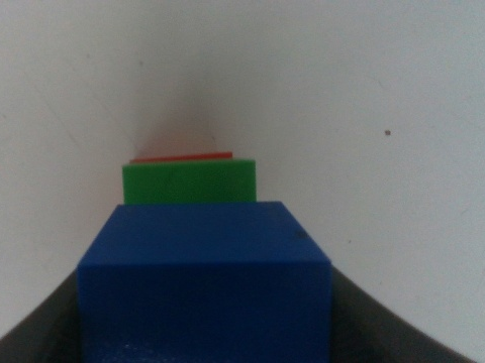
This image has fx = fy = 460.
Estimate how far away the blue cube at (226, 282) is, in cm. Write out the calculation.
Physical size ≈ 5.6 cm
Opposite edges: (78, 282), (329, 282)
Size in the image = 329 - 78 = 251 px
Depth = focal length * physical size / size in the image = 460 * 5.6 / 251 = 10.3 cm
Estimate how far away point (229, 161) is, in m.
0.18
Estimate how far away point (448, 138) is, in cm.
28.0
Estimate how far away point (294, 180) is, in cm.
27.5
